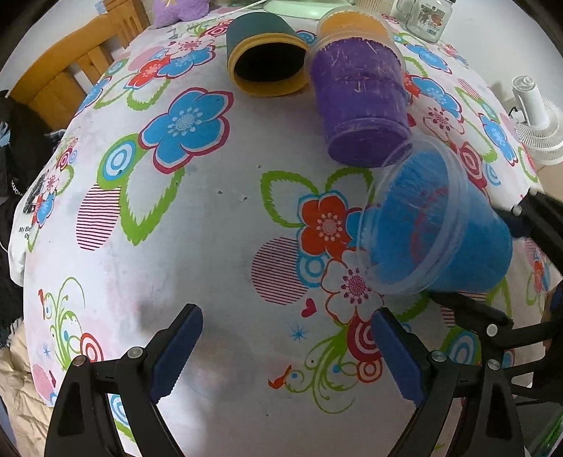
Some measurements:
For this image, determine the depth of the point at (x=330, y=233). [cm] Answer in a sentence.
The point at (x=330, y=233) has a depth from the camera of 13.1 centimetres.
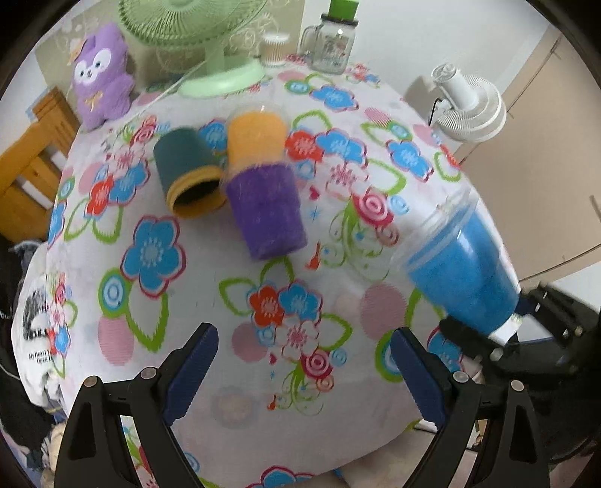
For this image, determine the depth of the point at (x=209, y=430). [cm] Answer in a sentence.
The point at (x=209, y=430) has a depth from the camera of 16.7 centimetres.
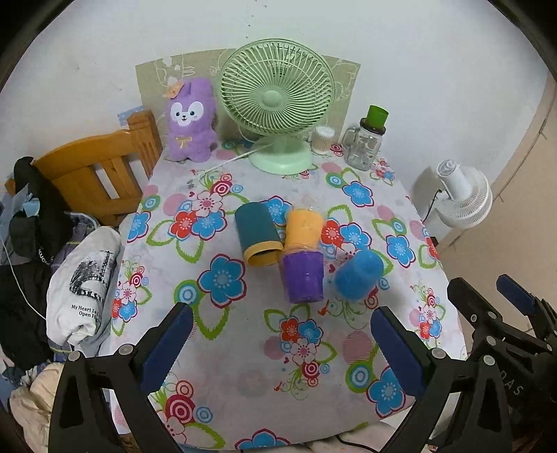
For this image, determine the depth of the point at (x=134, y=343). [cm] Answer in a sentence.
The point at (x=134, y=343) has a depth from the camera of 27.0 centimetres.
